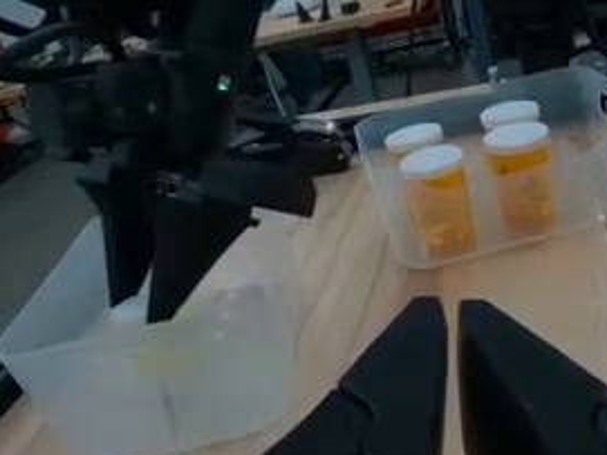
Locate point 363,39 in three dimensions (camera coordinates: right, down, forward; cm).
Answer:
(20.9, -63.9, 244.5)

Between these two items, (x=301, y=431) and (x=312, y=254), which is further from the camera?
(x=312, y=254)

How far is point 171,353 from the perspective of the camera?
38.7cm

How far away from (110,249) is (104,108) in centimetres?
10.4

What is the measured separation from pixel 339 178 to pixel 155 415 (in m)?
0.39

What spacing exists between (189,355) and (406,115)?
310mm

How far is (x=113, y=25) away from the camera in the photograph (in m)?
0.38

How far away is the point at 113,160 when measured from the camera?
408 mm

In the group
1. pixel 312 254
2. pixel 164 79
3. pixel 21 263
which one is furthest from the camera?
pixel 21 263

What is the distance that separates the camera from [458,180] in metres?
0.49

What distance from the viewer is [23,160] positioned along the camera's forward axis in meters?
4.61

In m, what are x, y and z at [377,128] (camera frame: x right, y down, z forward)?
(0.063, -0.083, 0.608)

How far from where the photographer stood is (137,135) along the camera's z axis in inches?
15.36

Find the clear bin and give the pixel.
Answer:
[157,361]

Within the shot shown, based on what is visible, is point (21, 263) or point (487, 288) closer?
point (487, 288)

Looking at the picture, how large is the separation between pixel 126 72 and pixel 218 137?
0.06 m

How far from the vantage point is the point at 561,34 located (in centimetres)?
67.9

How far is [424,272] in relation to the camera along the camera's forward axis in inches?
20.12
